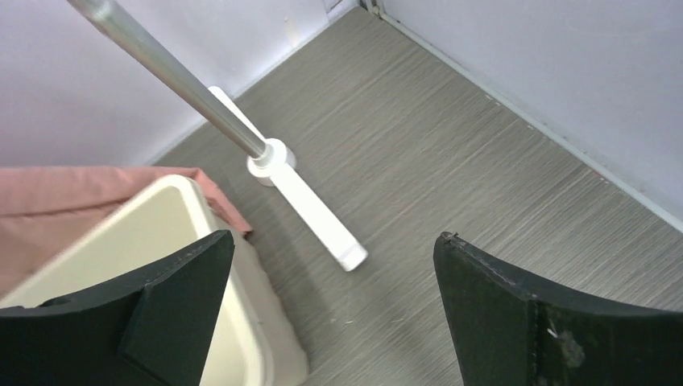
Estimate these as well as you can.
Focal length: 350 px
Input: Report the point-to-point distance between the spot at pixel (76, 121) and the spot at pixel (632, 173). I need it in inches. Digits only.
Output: 25.8
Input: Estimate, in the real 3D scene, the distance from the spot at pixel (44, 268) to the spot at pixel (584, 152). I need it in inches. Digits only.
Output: 21.4
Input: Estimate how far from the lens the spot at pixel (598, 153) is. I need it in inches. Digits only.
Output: 13.3
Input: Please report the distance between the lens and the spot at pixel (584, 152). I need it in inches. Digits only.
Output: 13.8
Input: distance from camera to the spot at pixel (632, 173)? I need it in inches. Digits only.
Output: 12.5
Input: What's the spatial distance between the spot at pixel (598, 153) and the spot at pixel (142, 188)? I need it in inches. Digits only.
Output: 17.9
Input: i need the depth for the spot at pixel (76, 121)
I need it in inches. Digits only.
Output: 18.6
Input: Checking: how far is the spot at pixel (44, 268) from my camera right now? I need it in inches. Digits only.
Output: 12.9
